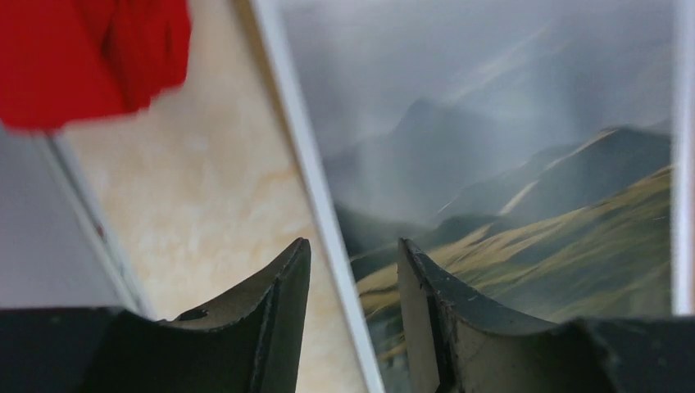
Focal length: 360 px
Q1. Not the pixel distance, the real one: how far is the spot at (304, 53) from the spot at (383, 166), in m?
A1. approximately 0.098 m

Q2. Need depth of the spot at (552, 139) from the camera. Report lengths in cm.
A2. approximately 26.9 cm

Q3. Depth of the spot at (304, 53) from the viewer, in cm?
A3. approximately 24.2 cm

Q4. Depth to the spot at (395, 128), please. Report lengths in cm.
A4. approximately 26.1 cm

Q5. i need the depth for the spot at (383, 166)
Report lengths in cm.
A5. approximately 26.9 cm

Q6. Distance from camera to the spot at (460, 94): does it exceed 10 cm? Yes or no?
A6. yes

